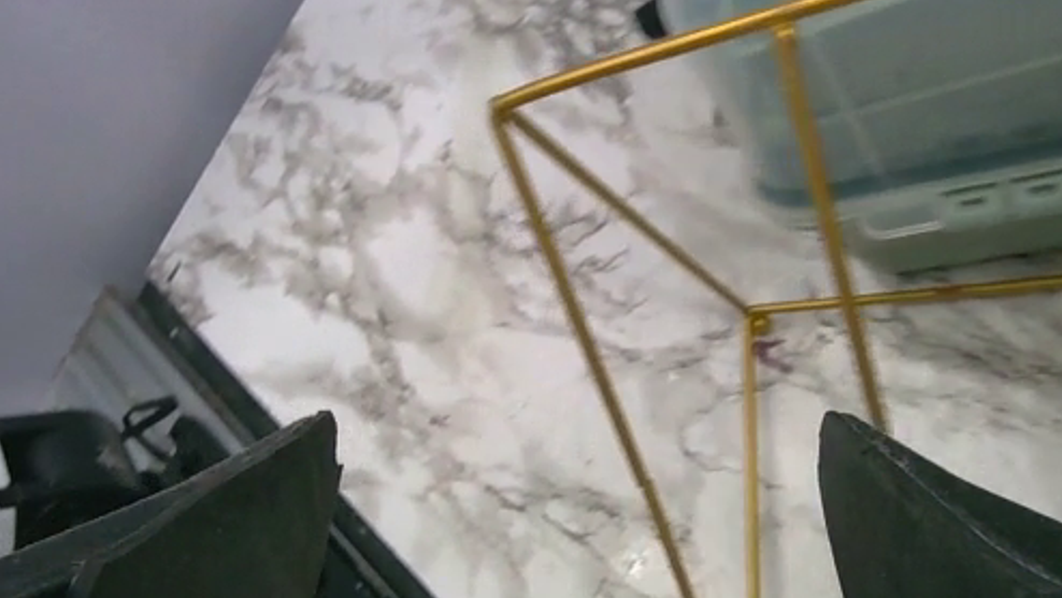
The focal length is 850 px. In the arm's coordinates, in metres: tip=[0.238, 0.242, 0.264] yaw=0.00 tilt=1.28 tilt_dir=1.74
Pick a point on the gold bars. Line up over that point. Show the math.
Gold bars: at (770, 319)
Where the gripper would land: (893, 555)
Offset right in the image ≈ -0.042 m
Offset up in the image ≈ 0.113 m
Image right, in the arm's axes = (cos(yaw), sin(yaw)) = (cos(0.00), sin(0.00)) = (1.000, 0.000)
Image up, in the arm's axes = (-sin(yaw), cos(yaw)) = (0.000, 1.000)
Move = offset right × image right + offset up × image up = -0.042 × (1.000, 0.000) + 0.113 × (0.000, 1.000) = (-0.042, 0.113) m
New position = tip + move = (0.238, 0.242) + (-0.042, 0.113) = (0.196, 0.355) m
Distance to move = √((-0.042)² + 0.113²) = 0.121 m
Lined up before moving (within 0.02 m)? 0.121 ≥ 0.02, so no
